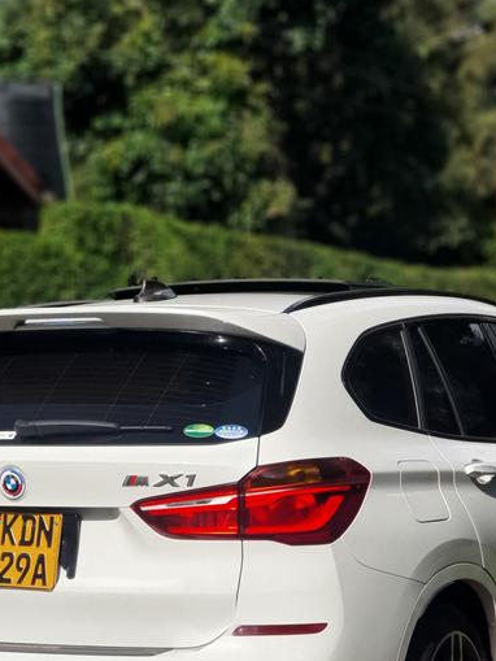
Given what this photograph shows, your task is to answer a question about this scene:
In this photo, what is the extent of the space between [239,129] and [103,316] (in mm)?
18986

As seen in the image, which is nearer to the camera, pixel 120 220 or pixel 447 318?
pixel 447 318

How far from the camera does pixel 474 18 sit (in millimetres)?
34572

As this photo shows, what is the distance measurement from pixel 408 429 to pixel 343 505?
0.55 meters

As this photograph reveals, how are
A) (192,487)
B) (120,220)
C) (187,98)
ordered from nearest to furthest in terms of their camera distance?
(192,487) < (120,220) < (187,98)

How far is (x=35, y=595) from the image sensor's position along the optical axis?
14.6ft

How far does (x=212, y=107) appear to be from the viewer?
23.3m

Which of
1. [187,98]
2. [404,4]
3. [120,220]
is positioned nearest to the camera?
[120,220]

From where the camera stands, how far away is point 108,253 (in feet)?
55.5

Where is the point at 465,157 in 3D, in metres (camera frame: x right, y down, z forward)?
(4.22, -3.35, 30.69)

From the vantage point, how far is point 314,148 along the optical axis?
1051 inches

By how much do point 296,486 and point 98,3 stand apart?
77.9 ft

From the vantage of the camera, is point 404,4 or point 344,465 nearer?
point 344,465

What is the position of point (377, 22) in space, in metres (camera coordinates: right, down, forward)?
(2.09, -4.98, 25.50)

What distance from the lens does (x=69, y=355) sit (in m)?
4.78

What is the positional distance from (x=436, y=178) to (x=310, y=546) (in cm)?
2403

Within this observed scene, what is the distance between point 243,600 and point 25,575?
0.64m

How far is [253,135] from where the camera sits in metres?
23.4

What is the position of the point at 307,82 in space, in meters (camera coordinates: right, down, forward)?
(0.95, -4.01, 25.56)

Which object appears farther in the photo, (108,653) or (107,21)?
(107,21)

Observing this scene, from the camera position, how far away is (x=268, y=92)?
80.7 ft

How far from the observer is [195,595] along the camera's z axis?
4286 millimetres

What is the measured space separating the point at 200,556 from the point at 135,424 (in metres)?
0.44
